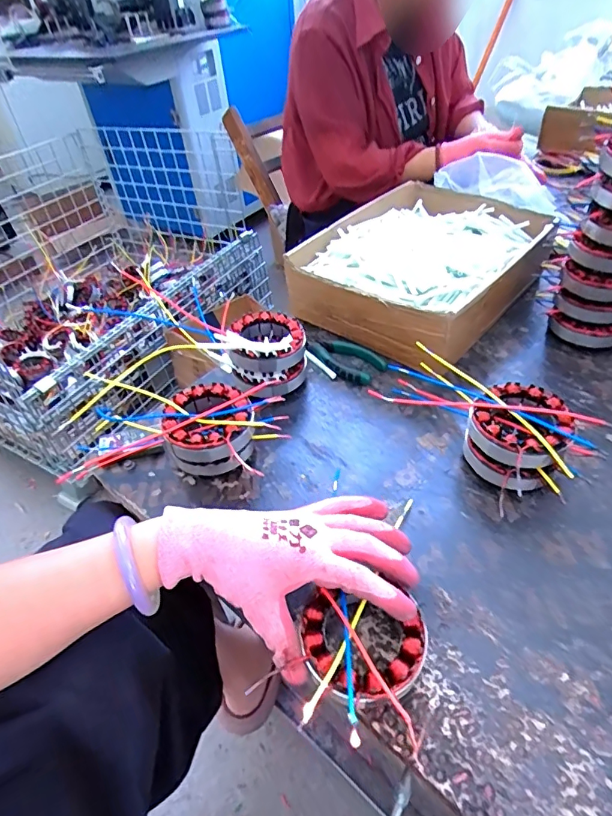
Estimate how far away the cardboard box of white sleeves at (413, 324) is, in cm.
66.2
